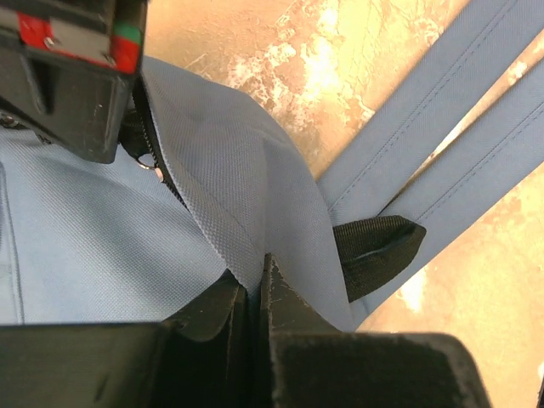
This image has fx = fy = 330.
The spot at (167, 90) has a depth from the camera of 0.152 metres.
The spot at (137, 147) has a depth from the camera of 0.146 metres.
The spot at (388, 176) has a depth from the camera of 0.221 metres.
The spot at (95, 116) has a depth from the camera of 0.111 metres.
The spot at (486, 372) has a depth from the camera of 0.221 metres.
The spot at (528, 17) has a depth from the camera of 0.201 metres.
